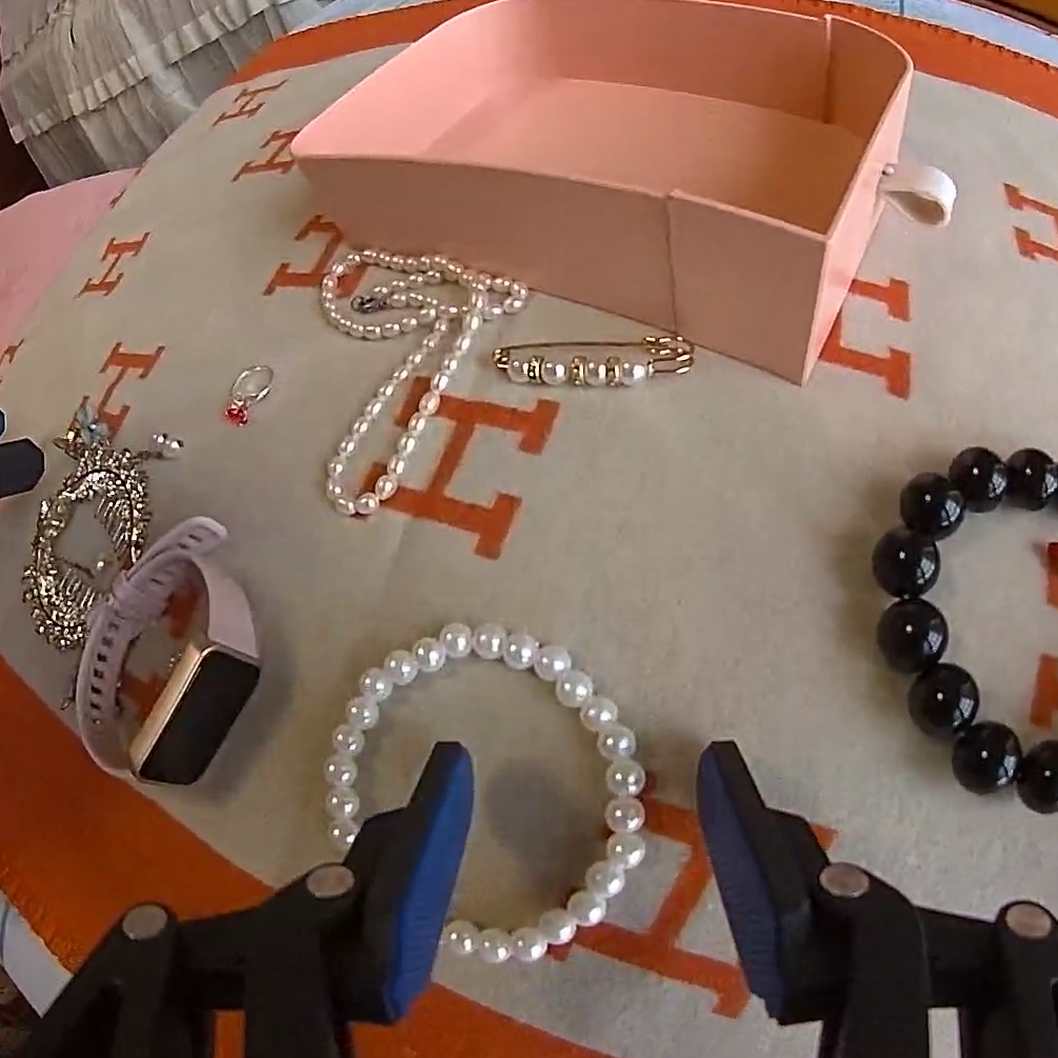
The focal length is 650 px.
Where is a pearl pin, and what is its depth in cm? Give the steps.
Pixel: (593, 362)
Edges: (498, 369), (693, 358)
Apparent size = √((693 − 498)² + (369 − 358)²) = 195 px
Real size ≈ 5.1 cm
Distance = focal length × real size ÷ apparent size = 650 × 5.1 ÷ 195 = 17.0 cm
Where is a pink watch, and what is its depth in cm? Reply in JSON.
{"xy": [182, 676], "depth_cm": 12.9}
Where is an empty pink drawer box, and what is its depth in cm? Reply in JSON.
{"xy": [644, 172], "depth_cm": 18.3}
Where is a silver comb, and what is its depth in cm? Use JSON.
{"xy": [88, 527], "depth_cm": 18.2}
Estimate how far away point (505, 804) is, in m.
0.132
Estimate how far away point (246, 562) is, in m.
0.162
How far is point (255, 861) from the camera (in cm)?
13.6
